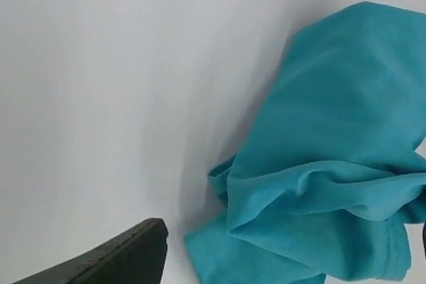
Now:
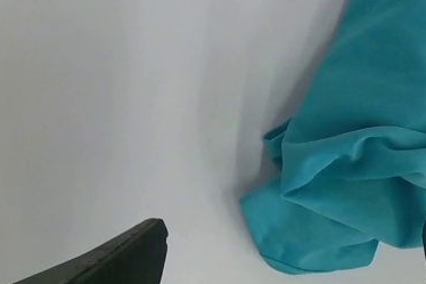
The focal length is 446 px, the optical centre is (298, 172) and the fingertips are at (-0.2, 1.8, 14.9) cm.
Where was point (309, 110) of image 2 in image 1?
[253, 146]
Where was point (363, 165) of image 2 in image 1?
[308, 199]
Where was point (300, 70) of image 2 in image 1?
[244, 107]
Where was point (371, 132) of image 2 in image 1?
[316, 167]
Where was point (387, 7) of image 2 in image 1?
[327, 48]
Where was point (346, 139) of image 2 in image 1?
[291, 174]
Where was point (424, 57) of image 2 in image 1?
[363, 94]
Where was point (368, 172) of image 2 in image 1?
[313, 206]
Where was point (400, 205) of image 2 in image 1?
[345, 238]
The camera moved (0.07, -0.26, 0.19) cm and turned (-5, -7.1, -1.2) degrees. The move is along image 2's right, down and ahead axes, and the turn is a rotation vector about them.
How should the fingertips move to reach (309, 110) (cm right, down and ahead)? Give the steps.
Match in image 1: (253, 146)
Lens distortion: small
Without the rotation = (253, 146) rotated by (5, 7.1, 1.2) degrees = (309, 106)
Disparity in y = 106 - 110 = -4 px, too small to triangulate
Depth ≈ 32.1 cm
Right of the camera = (x - centre x) · depth / focal length = (309 - 298) · 32.1 / 446 = 0.8 cm
Down from the camera = (y - centre y) · depth / focal length = (110 - 172) · 32.1 / 446 = -4.5 cm
From the fingertips = (right, down, depth) - fingertips = (0.8, -4.5, 32.1) - (-0.2, 1.8, 14.9) = (1.0, -6.3, 17.2) cm
Between the fingers? no
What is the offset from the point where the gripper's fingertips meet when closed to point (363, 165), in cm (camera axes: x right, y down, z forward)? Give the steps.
Match in image 1: (308, 199)
Lens distortion: small
Without the rotation = (308, 199) rotated by (5, 7.1, 1.2) degrees = (364, 161)
Disparity in y = 161 - 165 = -4 px, too small to triangulate
Depth ≈ 29.3 cm
Right of the camera = (x - centre x) · depth / focal length = (363 - 298) · 29.3 / 446 = 4.3 cm
Down from the camera = (y - centre y) · depth / focal length = (165 - 172) · 29.3 / 446 = -0.5 cm
From the fingertips = (right, down, depth) - fingertips = (4.3, -0.5, 29.3) - (-0.2, 1.8, 14.9) = (4.5, -2.3, 14.4) cm
Between the fingers? no
